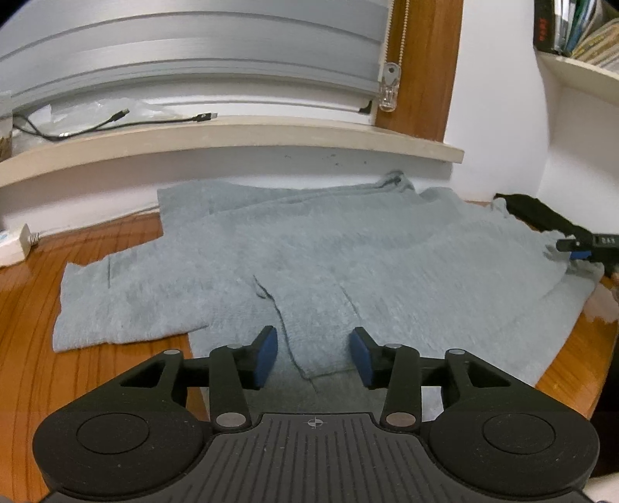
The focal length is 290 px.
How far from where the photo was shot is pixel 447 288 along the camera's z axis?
0.247 meters

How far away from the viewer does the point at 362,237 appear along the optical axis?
30.5 cm

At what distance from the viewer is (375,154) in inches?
16.76

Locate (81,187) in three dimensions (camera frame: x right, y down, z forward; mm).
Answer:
(-287, -97, 261)

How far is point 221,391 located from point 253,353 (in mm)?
29

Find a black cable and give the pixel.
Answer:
[120, 115]

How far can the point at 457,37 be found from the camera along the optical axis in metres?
0.337

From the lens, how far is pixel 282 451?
5.0 centimetres

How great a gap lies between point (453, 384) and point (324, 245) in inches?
8.46

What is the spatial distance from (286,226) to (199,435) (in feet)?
0.850

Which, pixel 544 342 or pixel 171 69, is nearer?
pixel 544 342

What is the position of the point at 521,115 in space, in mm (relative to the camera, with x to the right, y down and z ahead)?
(531, -387, 534)

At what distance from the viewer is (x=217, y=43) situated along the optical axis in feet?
0.984

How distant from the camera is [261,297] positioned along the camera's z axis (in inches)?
8.08

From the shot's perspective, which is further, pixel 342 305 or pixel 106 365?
pixel 342 305

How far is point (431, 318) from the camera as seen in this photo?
0.209m

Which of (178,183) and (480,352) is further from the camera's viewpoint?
(178,183)

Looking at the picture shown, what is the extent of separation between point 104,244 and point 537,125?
3.311 feet
